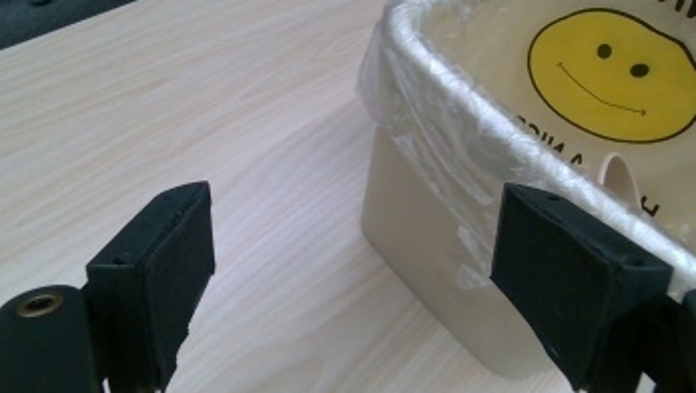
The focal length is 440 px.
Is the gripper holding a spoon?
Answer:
No, it isn't.
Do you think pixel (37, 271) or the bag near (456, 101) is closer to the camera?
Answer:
Going with the bag near (456, 101).
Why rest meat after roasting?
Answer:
Resting helps the meat keep more of its juices when it's cut.
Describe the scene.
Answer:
A beige bin lined with a clear plastic bag stands on a pale wood-grain surface. A yellow smiley face with dark lettering around it is printed on the bag. Two black gripper fingers reach in from the bottom of the view, the right one in front of the bin.
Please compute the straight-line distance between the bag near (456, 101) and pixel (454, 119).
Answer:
Around 0.6 cm.
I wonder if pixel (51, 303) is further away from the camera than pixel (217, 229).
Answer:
No
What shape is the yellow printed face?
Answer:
Round, roughly a circle.
